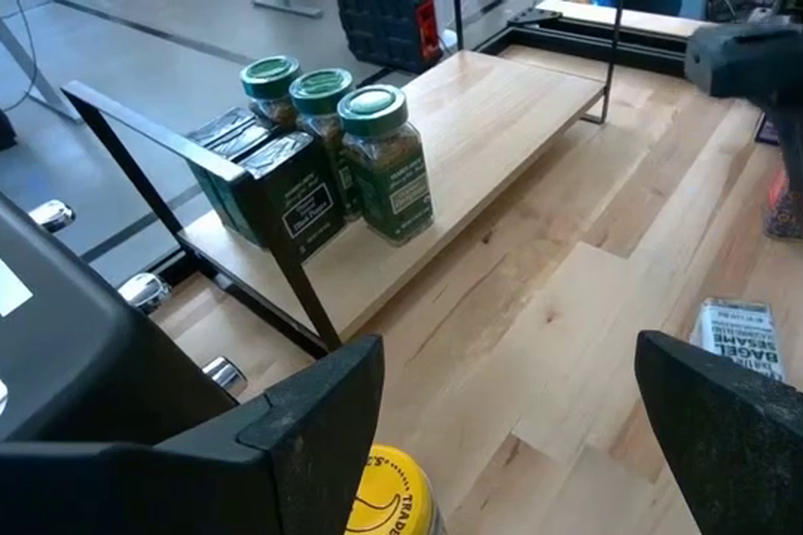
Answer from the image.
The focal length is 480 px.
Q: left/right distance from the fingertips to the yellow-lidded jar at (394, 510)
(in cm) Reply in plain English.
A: To line the gripper up with the yellow-lidded jar at (394, 510), it needs to move 3.5 centimetres to the left.
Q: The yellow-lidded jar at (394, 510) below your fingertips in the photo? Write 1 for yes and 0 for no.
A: 1.
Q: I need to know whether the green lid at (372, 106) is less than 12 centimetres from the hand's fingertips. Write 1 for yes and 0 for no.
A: 0
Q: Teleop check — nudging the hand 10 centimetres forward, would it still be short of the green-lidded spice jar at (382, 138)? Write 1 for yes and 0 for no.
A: 1
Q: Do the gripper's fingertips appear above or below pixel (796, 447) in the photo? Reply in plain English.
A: In the photo, the gripper's fingertips are above pixel (796, 447).
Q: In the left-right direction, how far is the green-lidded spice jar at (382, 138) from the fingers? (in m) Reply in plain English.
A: The left/right displacement of the green-lidded spice jar at (382, 138) relative to the tool tip is 0.061 metres to the left.
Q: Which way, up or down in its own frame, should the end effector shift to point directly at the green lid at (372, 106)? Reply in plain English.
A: To aim directly at the green lid at (372, 106), the end effector must shift, in its own frame, up.
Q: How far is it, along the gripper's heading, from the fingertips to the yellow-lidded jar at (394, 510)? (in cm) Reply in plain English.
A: The approach depth from the fingertips to the yellow-lidded jar at (394, 510) is about 4.4 centimetres.
